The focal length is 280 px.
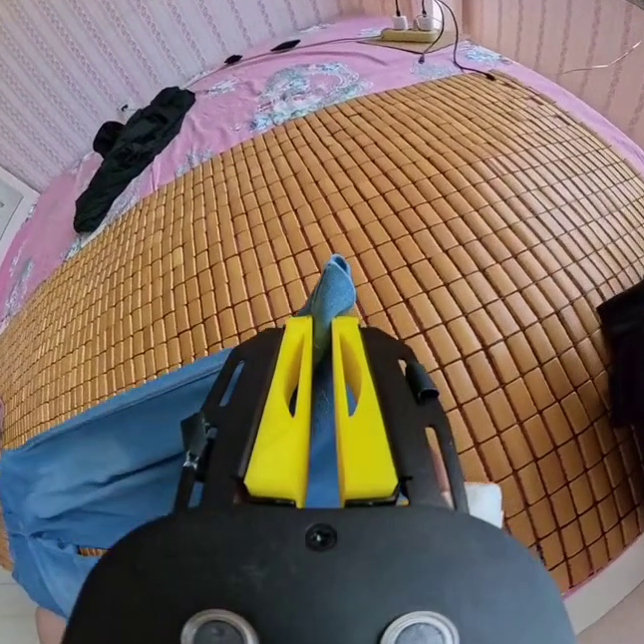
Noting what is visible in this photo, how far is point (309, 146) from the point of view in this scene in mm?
445

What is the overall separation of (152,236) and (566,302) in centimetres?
65.3

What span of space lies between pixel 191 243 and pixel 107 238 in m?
0.33

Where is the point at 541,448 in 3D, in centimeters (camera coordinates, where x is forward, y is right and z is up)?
(19.7, 20.4, -11.8)

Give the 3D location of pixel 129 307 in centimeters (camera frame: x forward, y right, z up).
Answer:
(40.7, -32.7, 2.3)

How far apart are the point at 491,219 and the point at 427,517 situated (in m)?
0.36

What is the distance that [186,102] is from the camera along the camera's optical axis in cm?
72.5

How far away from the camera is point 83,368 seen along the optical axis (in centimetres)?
39.5

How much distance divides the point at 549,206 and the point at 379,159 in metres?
0.26

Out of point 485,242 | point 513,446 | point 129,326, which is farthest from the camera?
point 129,326

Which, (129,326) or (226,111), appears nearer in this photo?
(129,326)

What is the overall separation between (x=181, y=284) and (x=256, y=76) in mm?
811

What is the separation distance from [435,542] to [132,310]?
0.50 metres

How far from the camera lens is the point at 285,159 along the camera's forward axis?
446 mm

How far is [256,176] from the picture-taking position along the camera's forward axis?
0.45m

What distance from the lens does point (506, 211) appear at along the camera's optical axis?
11.64 inches

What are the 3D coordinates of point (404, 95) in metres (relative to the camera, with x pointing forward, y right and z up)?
(0.455, 0.173, 0.473)

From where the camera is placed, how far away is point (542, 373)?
0.22 meters

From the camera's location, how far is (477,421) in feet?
0.74

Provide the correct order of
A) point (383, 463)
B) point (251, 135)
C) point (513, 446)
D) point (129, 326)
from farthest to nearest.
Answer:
point (251, 135), point (129, 326), point (513, 446), point (383, 463)

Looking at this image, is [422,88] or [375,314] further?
[422,88]

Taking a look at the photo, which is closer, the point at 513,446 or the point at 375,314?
the point at 513,446

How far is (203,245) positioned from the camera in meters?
0.41
